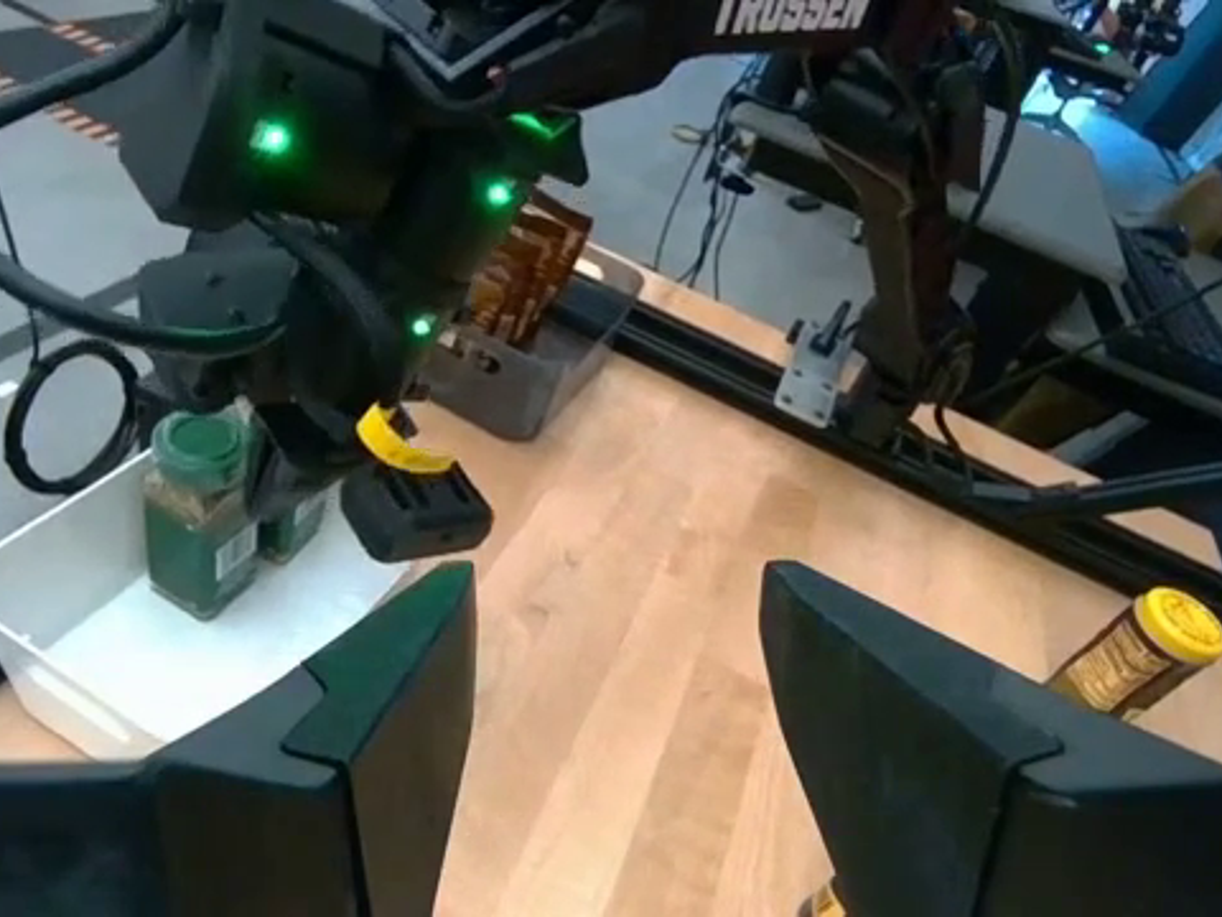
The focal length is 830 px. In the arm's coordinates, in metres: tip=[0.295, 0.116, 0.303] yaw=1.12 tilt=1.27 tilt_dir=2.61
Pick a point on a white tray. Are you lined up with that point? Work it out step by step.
White tray: at (128, 673)
Spot straight below the gripper: below the picture
Error right in the picture ~ -0.144 m
Error up in the picture ~ 0.185 m
Picture right, in the arm's axes = (cos(yaw), sin(yaw)) = (cos(1.12), sin(1.12)) = (0.436, 0.900)
Picture up, in the arm's axes = (-sin(yaw), cos(yaw)) = (-0.900, 0.436)
Move = error right * picture right + error up * picture up = -0.144 * (0.436, 0.900) + 0.185 * (-0.900, 0.436) = (-0.229, -0.049) m
Target = tip + move = (0.295, 0.116) + (-0.229, -0.049) = (0.066, 0.067) m
Length of the move = sqrt((-0.229)**2 + (-0.049)**2) = 0.234 m
Lined up (within 0.02 m)? 0.234 >= 0.02, so no
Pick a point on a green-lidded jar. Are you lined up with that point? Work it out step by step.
Green-lidded jar: at (202, 526)
Spot straight below the gripper: below the picture
Error right in the picture ~ -0.119 m
Error up in the picture ~ 0.219 m
Picture right, in the arm's axes = (cos(yaw), sin(yaw)) = (cos(1.12), sin(1.12)) = (0.436, 0.900)
Picture up, in the arm's axes = (-sin(yaw), cos(yaw)) = (-0.900, 0.436)
Move = error right * picture right + error up * picture up = -0.119 * (0.436, 0.900) + 0.219 * (-0.900, 0.436) = (-0.249, -0.012) m
Target = tip + move = (0.295, 0.116) + (-0.249, -0.012) = (0.046, 0.104) m
Length of the move = sqrt((-0.249)**2 + (-0.012)**2) = 0.249 m
Lined up (within 0.02 m)? 0.249 >= 0.02, so no
